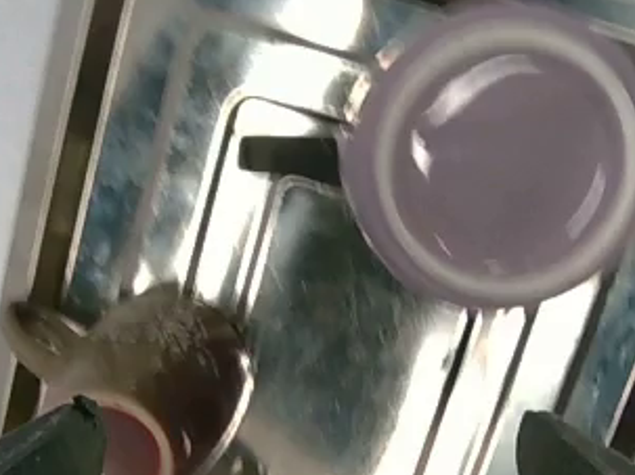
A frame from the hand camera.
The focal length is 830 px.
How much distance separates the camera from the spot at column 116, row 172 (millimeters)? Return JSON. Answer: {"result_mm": 308}
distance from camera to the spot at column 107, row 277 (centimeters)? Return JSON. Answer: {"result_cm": 31.3}
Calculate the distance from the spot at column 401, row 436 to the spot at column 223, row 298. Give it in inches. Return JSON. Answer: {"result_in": 3.4}
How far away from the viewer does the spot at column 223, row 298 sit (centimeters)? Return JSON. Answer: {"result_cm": 31.3}
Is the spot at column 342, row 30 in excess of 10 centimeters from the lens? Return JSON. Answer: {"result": true}
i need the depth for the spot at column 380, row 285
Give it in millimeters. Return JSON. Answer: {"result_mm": 310}
